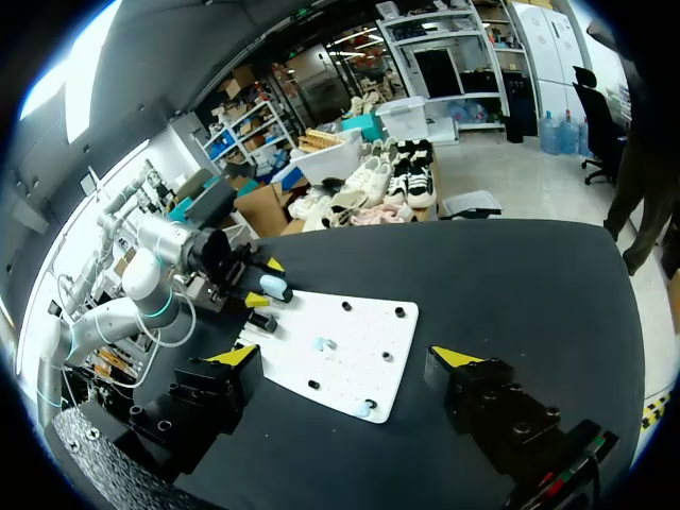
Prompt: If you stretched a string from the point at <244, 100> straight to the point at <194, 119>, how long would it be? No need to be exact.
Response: 7 ft

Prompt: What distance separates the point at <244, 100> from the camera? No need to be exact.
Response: 9 ft

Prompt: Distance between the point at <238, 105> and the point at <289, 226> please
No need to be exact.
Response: 11 ft

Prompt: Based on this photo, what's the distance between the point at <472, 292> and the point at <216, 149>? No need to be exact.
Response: 17 ft

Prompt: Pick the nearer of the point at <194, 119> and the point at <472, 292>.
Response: the point at <472, 292>

